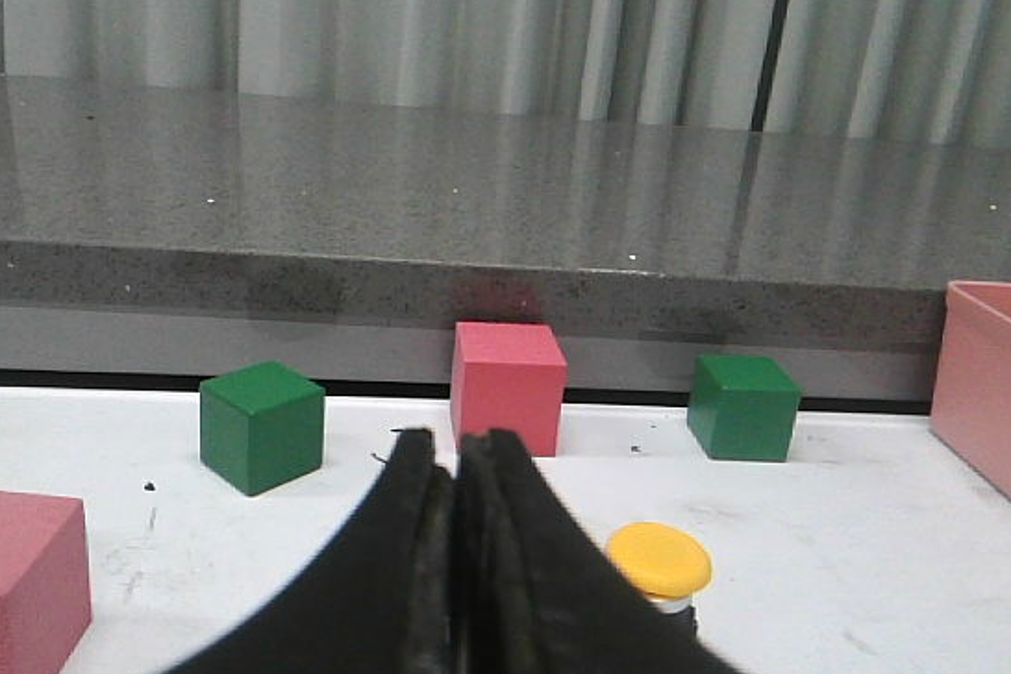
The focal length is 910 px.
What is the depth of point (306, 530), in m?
0.45
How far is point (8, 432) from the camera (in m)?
0.52
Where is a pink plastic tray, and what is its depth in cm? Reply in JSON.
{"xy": [995, 402], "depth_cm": 54.1}
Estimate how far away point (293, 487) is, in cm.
48.6
